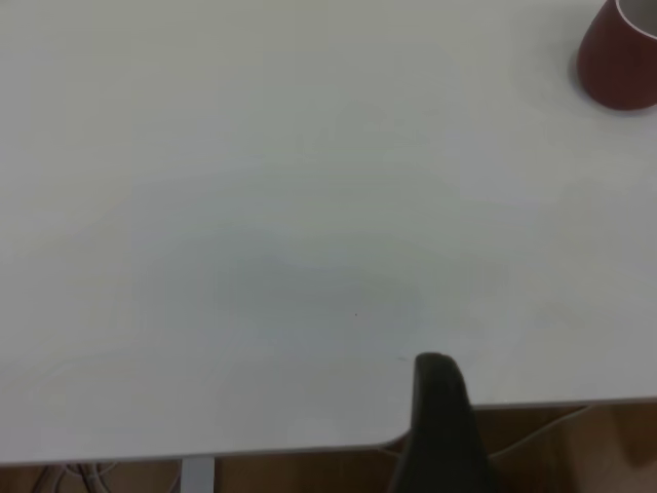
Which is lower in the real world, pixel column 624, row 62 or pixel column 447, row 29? pixel column 447, row 29
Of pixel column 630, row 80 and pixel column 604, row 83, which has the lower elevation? pixel column 604, row 83
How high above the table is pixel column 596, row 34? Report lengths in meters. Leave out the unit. 0.056
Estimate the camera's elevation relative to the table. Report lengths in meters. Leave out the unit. 0.458
